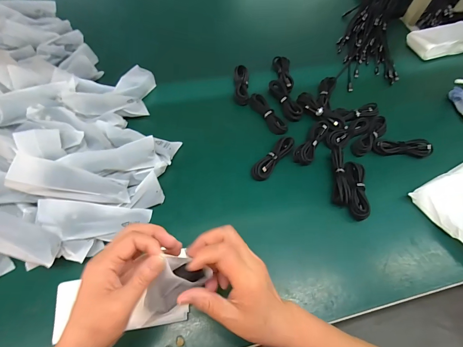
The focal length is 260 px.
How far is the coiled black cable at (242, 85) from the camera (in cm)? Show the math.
Opposite edges: (241, 64), (241, 105)
Real span ~ 9.1 cm
Apparent span = 105 - 64 = 41 px
Depth = focal length * real span / apparent span = 260 * 9.1 / 41 = 57.7 cm
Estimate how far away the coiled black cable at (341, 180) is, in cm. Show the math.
Opposite edges: (340, 147), (341, 206)
Real span ~ 10.5 cm
Apparent span = sqrt((341 - 340)**2 + (206 - 147)**2) = 59 px
Depth = focal length * real span / apparent span = 260 * 10.5 / 59 = 46.3 cm
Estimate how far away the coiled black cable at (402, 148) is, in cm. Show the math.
Opposite edges: (372, 145), (433, 150)
Real span ~ 11.9 cm
Apparent span = sqrt((433 - 372)**2 + (150 - 145)**2) = 61 px
Depth = focal length * real span / apparent span = 260 * 11.9 / 61 = 50.7 cm
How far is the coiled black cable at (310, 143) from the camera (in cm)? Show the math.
Opposite edges: (321, 121), (299, 164)
Real span ~ 9.5 cm
Apparent span = sqrt((321 - 299)**2 + (164 - 121)**2) = 48 px
Depth = focal length * real span / apparent span = 260 * 9.5 / 48 = 51.5 cm
